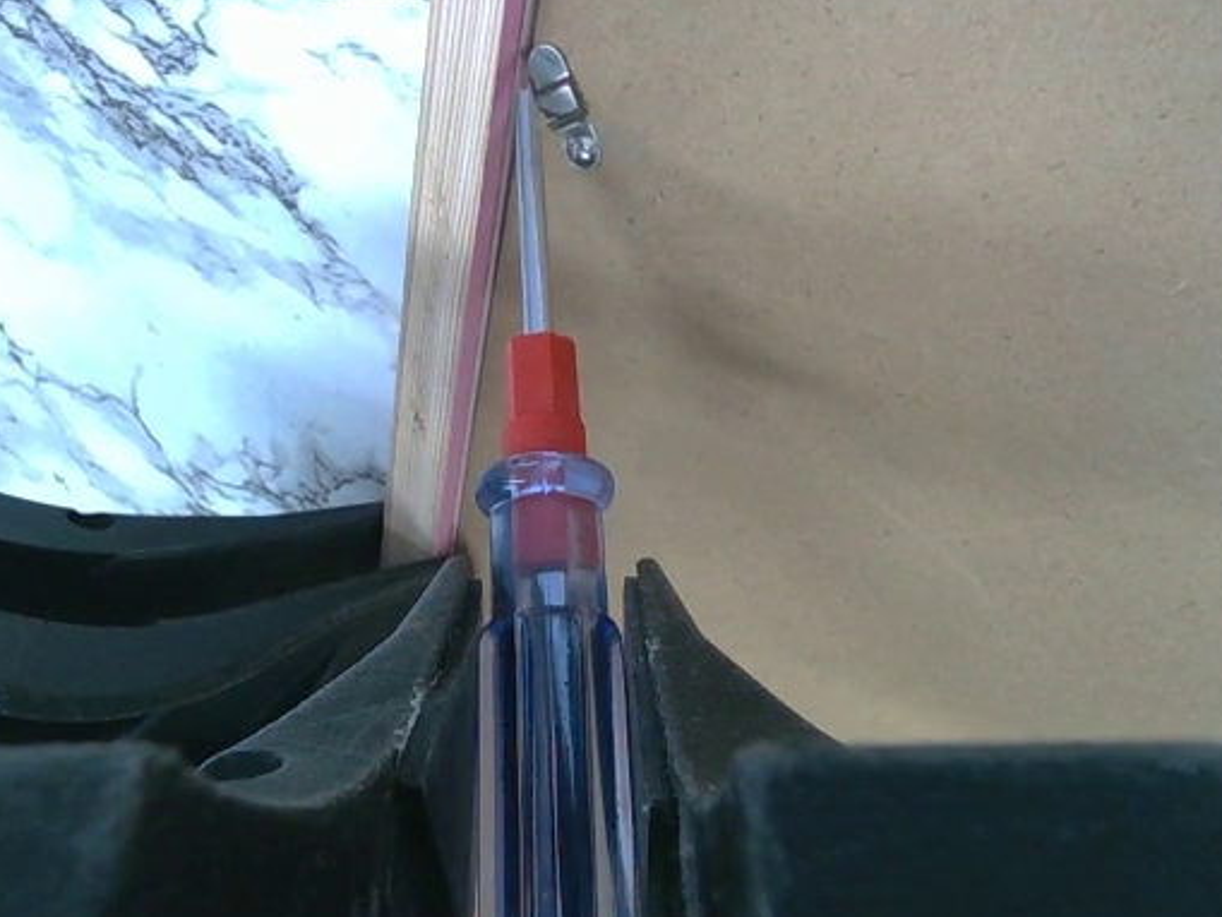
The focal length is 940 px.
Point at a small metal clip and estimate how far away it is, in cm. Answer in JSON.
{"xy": [560, 102], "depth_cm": 17.5}
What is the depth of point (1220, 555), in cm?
16.7
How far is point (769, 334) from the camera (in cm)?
18.2
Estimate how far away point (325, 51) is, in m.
0.202
